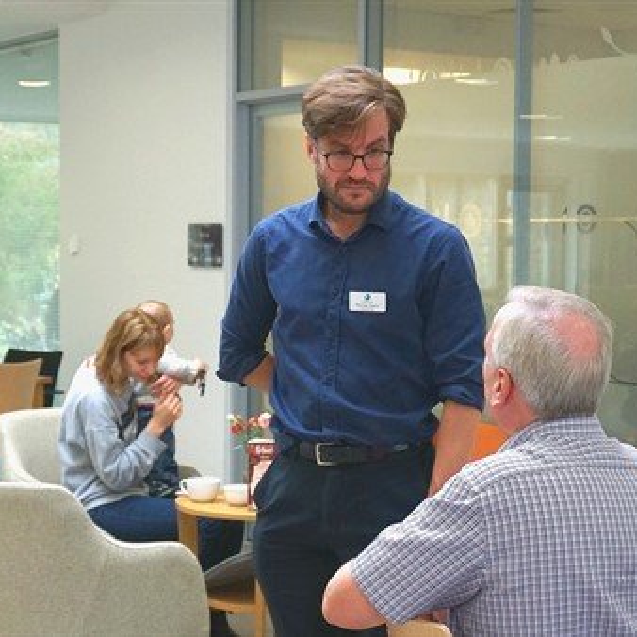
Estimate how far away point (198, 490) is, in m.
5.035
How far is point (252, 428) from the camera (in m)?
5.141
